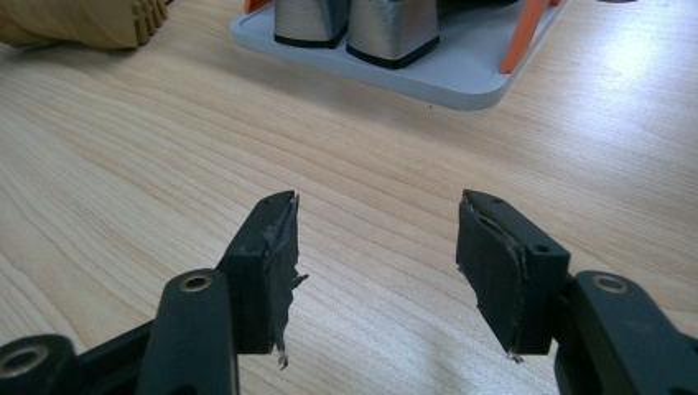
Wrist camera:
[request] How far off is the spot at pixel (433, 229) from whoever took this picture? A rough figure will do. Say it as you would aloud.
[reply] Seventeen centimetres.
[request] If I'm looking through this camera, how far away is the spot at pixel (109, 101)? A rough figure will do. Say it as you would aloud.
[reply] Twenty-seven centimetres.
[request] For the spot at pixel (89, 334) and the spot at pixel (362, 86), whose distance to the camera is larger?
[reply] The spot at pixel (362, 86).
